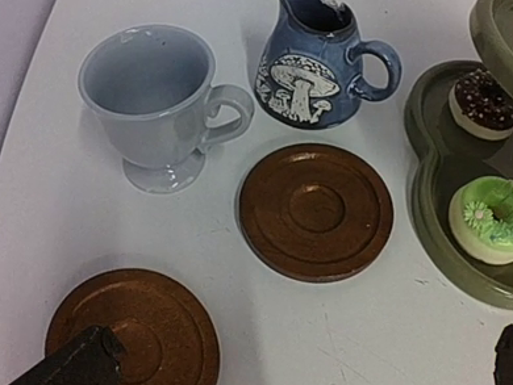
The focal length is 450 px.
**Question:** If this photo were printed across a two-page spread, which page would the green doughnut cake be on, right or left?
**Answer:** Right.

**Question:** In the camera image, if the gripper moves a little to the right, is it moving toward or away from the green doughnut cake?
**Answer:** Toward.

